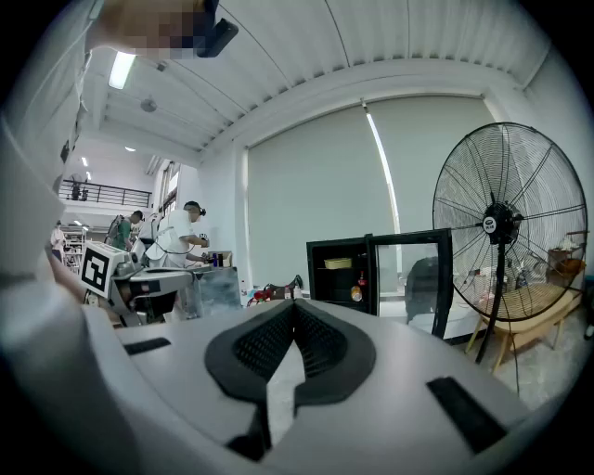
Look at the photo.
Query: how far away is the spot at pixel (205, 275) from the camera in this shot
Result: About 1.25 m
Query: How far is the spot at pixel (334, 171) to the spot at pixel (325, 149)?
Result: About 0.29 m
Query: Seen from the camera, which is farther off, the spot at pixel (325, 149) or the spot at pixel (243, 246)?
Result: The spot at pixel (243, 246)
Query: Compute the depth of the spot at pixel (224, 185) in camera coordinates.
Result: About 1.82 m
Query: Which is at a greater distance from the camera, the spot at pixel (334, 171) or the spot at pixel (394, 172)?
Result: The spot at pixel (334, 171)
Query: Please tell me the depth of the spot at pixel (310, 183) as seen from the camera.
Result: About 1.46 m
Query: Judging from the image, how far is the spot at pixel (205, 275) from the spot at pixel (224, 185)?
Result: About 1.26 m
